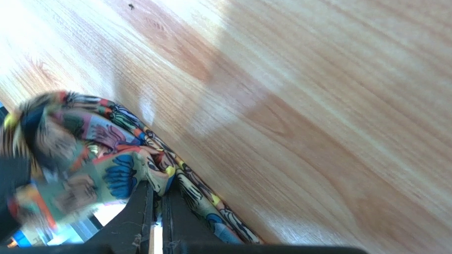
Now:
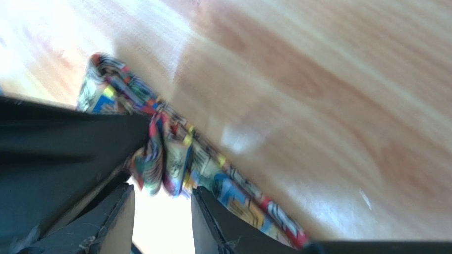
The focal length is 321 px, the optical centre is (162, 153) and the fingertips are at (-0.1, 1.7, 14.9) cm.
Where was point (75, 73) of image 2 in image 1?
[56, 85]
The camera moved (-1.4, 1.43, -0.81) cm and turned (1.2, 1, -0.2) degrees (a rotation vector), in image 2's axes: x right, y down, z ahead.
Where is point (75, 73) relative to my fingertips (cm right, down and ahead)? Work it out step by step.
In image 1: (56, 85)
Lens distortion: small
Without the rotation = (56, 85) rotated by (-1.2, -1, 0.2) degrees = (50, 91)
Disparity in x = 50 - 75 = -25 px
Pixels from centre = 50 - 162 = -112 px
Depth = (focal length · move right - pixels from centre · move ahead) / disparity = (321 · (-1.4) - (-112) · (-0.81)) / (-25) = (-449.4 - 90.72) / (-25) = -540.12 / (-25) = 21.6 cm
Right of the camera = (x - centre x) · depth / focal length = (75 - 162) · 21.6 / 321 = -5.9 cm
Down from the camera = (y - centre y) · depth / focal length = (73 - 153) · 21.6 / 321 = -5.4 cm
From the fingertips = (right, down, depth) - fingertips = (-5.9, -5.4, 21.6) - (-0.1, 1.7, 14.9) = (-5.8, -7.1, 6.7) cm
Would the fingertips close on that exact spot? no
